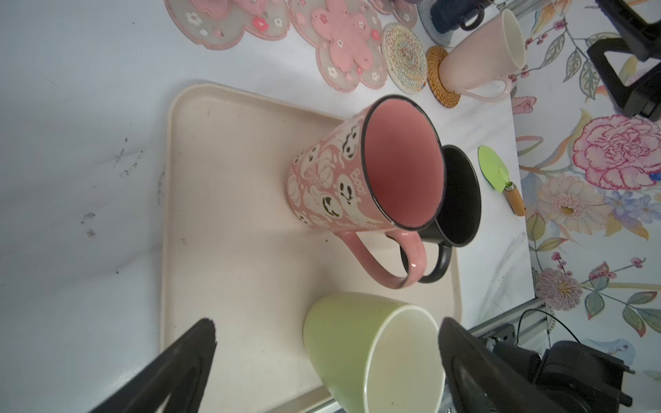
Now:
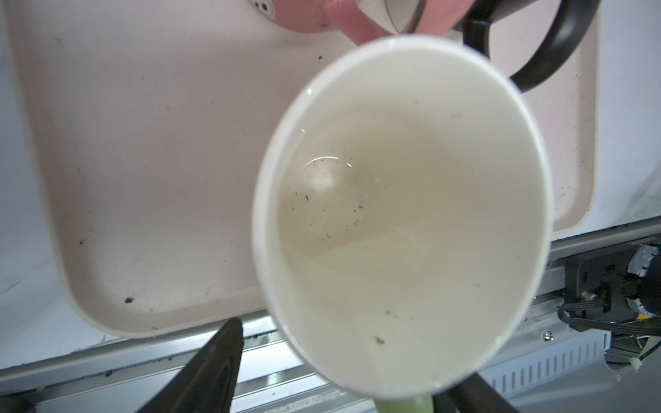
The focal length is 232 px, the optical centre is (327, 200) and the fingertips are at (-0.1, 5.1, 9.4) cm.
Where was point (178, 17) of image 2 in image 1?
[255, 222]
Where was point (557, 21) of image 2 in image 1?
[440, 255]
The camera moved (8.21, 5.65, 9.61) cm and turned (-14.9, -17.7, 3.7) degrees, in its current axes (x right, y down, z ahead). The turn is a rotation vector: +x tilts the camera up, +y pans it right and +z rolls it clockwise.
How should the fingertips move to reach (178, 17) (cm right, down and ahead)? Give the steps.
In image 1: (255, 222)
Lens distortion: small
Without the rotation = (255, 222) rotated by (14.9, 17.7, -3.7) degrees = (328, 163)
Parallax in x = 328 − 178 = 150 px
Pixels from centre = 328 − 327 = 1 px
Depth = (focal length × move right − pixels from centre × move ahead) / parallax = (232 × 8.21 − 1 × 9.61) / 150 = (1904.72 − 9.61) / 150 = 1895.11 / 150 = 12.6 cm
Right of the camera ≈ -8.1 cm
Down from the camera ≈ -9.4 cm
Offset = (right, down, depth) − fingertips = (-8.1, -9.4, 12.6) − (-0.1, 5.1, 9.4) = (-8.0, -14.5, 3.2) cm
Between the fingers? no
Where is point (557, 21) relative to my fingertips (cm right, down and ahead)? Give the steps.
In image 1: (440, 255)
Lens distortion: small, but non-square pixels can throw off triangulation
Estimated depth ≈ 8.8 cm
Right of the camera ≈ 8.8 cm
Down from the camera ≈ -6.4 cm
Offset = (right, down, depth) − fingertips = (8.8, -6.4, 8.8) − (-0.1, 5.1, 9.4) = (8.9, -11.5, -0.6) cm
Between the fingers? no
